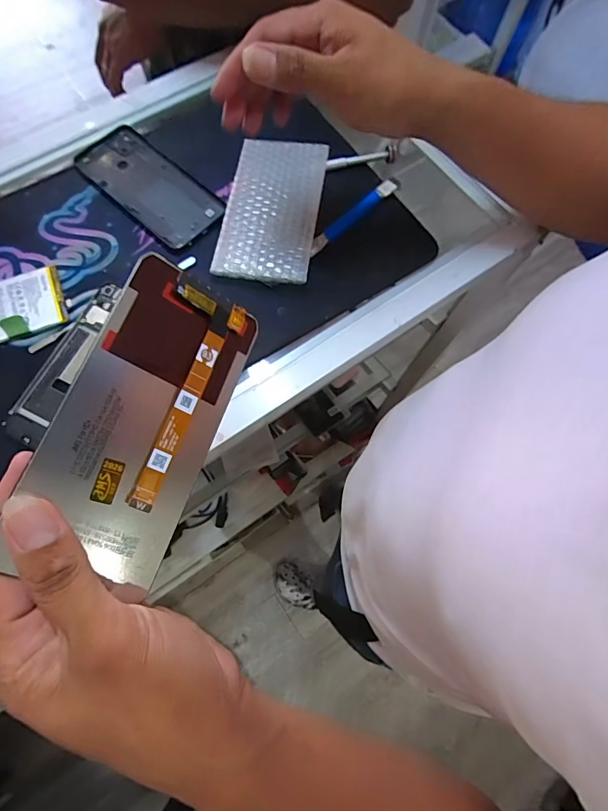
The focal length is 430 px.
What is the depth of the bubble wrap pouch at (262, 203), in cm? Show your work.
Endpoints: (282, 141), (256, 281)
True span ~ 14.0 cm
Span in the image = sqrt((282 - 256)**2 + (281 - 141)**2) = 142 px
Depth = focal length * true span / span in the image = 430 * 14.0 / 142 = 42.4 cm
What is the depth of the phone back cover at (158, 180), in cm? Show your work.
Endpoints: (97, 141), (204, 233)
True span ~ 14.3 cm
Span in the image = sqrt((204 - 97)**2 + (233 - 141)**2) = 141 px
Depth = focal length * true span / span in the image = 430 * 14.3 / 141 = 43.6 cm
